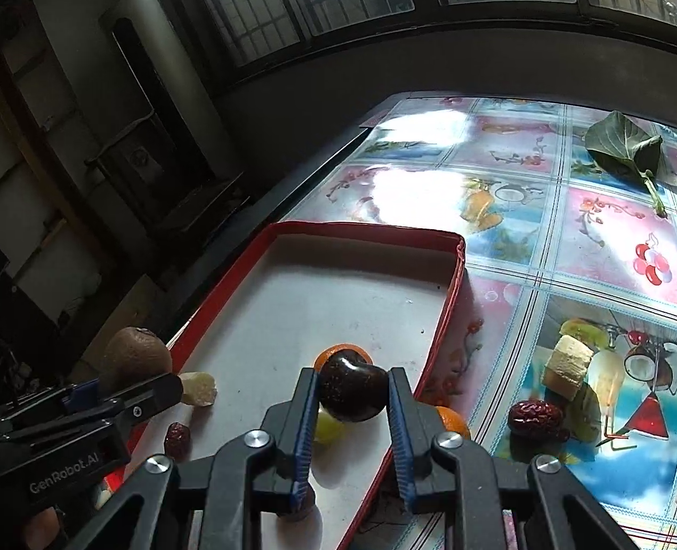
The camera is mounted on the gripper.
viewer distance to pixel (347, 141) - 48.9 centimeters
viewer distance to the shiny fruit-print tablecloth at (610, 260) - 18.9 centimeters
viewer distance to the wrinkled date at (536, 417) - 13.1 centimeters
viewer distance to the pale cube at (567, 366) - 13.3 centimeters
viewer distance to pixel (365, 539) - 13.1 centimeters
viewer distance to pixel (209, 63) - 151.8 centimeters
